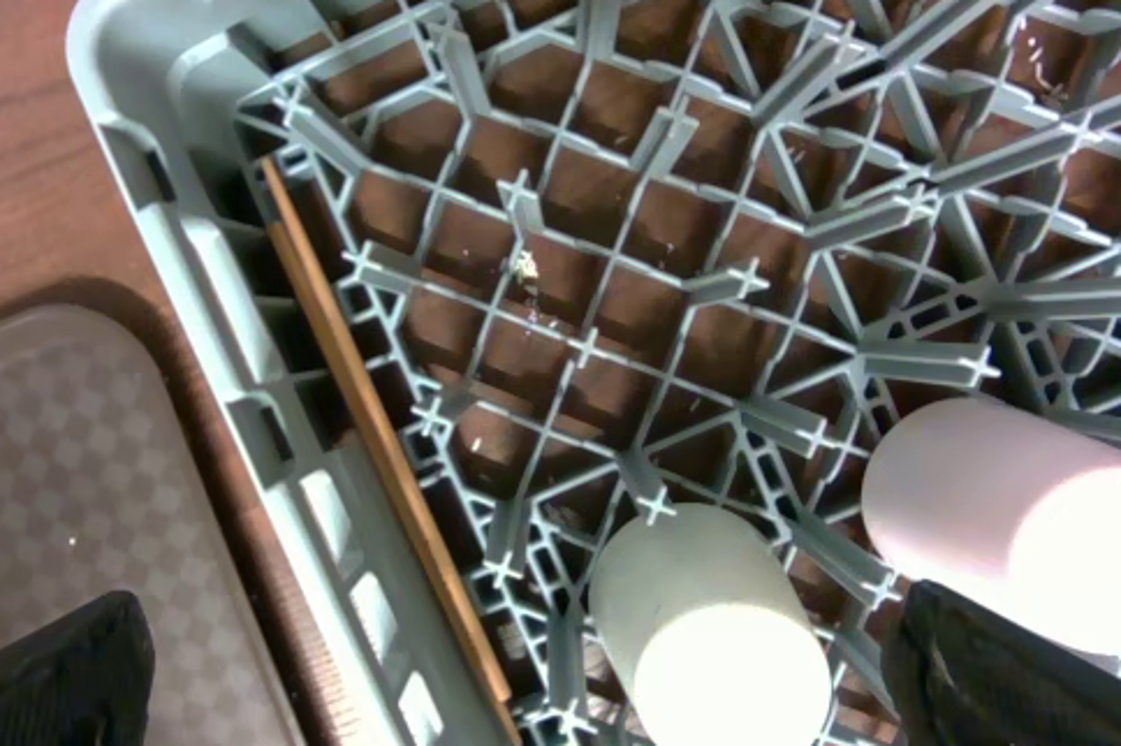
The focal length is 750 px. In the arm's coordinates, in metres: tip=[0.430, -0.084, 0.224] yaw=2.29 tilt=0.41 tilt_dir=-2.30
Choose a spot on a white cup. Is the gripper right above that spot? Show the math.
White cup: at (695, 610)
Spot straight below the gripper: (539, 451)
Error right in the image ≈ 0.048 m
Error up in the image ≈ -0.035 m
Image right, in the arm's axes = (cos(yaw), sin(yaw)) = (cos(2.29), sin(2.29)) = (-0.659, 0.752)
Image up, in the arm's axes = (-sin(yaw), cos(yaw)) = (-0.752, -0.659)
Move = error right · image right + error up · image up = 0.048 · (-0.659, 0.752) + (-0.035) · (-0.752, -0.659) = (-0.005, 0.059) m
New position = tip + move = (0.430, -0.084) + (-0.005, 0.059) = (0.425, -0.025) m
Length of the move = √((-0.005)² + 0.059²) = 0.059 m
Lined up (within 0.02 m)? 0.059 ≥ 0.02, so no
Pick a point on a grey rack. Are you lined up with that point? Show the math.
Grey rack: at (1048, 309)
Spot straight below the gripper: (539, 451)
Error right in the image ≈ 0.185 m
Error up in the image ≈ 0.058 m
Image right, in the arm's axes = (cos(yaw), sin(yaw)) = (cos(2.29), sin(2.29)) = (-0.659, 0.752)
Image up, in the arm's axes = (-sin(yaw), cos(yaw)) = (-0.752, -0.659)
Move = error right · image right + error up · image up = 0.185 · (-0.659, 0.752) + 0.058 · (-0.752, -0.659) = (-0.166, 0.101) m
New position = tip + move = (0.430, -0.084) + (-0.166, 0.101) = (0.264, 0.017) m
Length of the move = √((-0.166)² + 0.101²) = 0.194 m
Lined up (within 0.02 m)? 0.194 ≥ 0.02, so no
